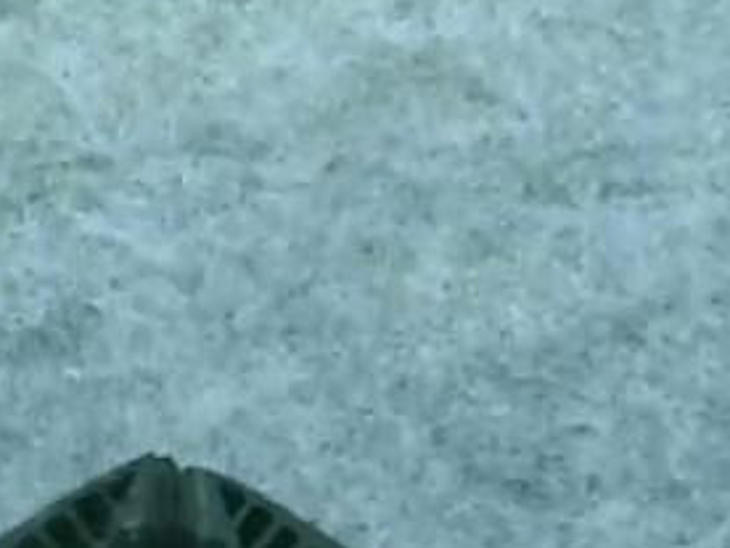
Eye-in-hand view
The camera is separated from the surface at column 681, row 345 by 17 cm.
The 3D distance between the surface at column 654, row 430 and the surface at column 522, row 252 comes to 3 cm.
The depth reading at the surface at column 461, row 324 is 17 cm.
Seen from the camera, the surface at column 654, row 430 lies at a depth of 16 cm.
